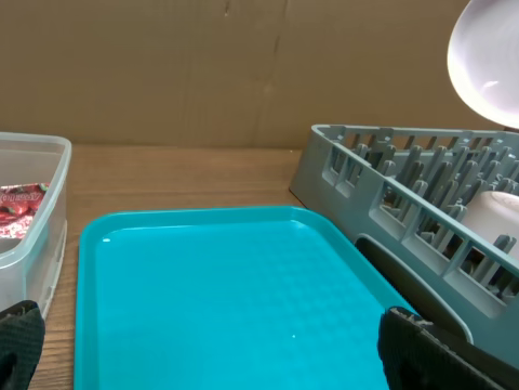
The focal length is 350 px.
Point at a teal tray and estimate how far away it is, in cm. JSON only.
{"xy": [235, 299], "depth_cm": 33.3}
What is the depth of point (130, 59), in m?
0.543
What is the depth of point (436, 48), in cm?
67.2
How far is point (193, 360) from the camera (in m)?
0.271
